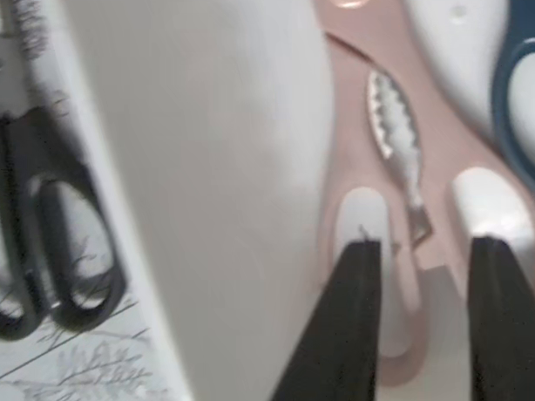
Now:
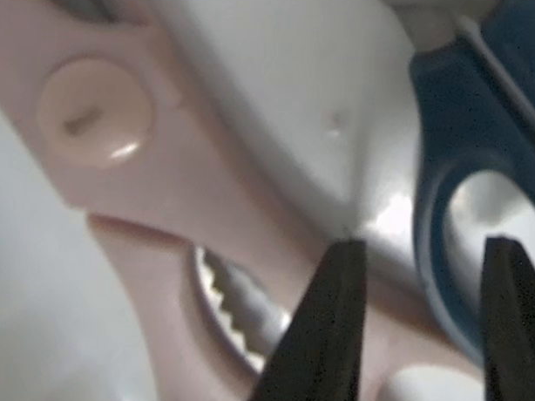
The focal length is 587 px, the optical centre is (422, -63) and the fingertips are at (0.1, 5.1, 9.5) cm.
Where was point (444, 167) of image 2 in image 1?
[515, 46]
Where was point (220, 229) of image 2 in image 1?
[393, 60]
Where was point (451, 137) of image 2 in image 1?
[525, 25]
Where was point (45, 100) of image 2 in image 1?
out of view
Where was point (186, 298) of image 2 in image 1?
[363, 97]
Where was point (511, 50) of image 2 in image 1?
out of view
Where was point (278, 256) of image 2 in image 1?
[419, 83]
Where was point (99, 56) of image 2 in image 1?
out of view
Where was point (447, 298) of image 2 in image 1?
[505, 129]
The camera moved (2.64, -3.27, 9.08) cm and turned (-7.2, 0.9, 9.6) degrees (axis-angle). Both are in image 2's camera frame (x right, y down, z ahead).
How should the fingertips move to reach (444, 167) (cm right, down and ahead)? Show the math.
In image 1: (515, 46)
Lens distortion: small
With the camera's turn undone = (515, 46) rotated by (7.2, -0.9, -9.6) degrees = (515, -45)
Shift in y = -45 - 167 = -212 px
Pixels from centre = -45 - (-63) = 18 px
Depth = (focal length * move down - pixels from centre * move ahead) / shift = (587 * (-3.27) - 18 * 9.08) / (-212) = (-1919.49 - 163.44) / (-212) = -2082.93 / (-212) = 9.8 cm
Right of the camera: about 0.4 cm
Down from the camera: about 3.6 cm
Offset = (right, down, depth) - fingertips = (0.4, 3.6, 9.8) - (0.1, 5.1, 9.5) = (0.3, -1.5, 0.3) cm
Would closing now pinch that exact spot? maybe
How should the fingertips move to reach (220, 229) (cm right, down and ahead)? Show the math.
In image 1: (393, 60)
Lens distortion: small
With the camera's turn undone = (393, 60) rotated by (7.2, -0.9, -9.6) degrees = (399, -11)
Shift in y = -11 - 229 = -240 px
Pixels from centre = -11 - (-63) = 52 px
Depth = (focal length * move down - pixels from centre * move ahead) / shift = (587 * (-3.27) - 52 * 9.08) / (-240) = (-1919.49 - 472.16) / (-240) = -2391.65 / (-240) = 10.0 cm
Right of the camera: about -3.4 cm
Down from the camera: about 4.6 cm
Offset = (right, down, depth) - fingertips = (-3.4, 4.6, 10.0) - (0.1, 5.1, 9.5) = (-3.5, -0.5, 0.5) cm
Would closing now pinch that exact spot? maybe
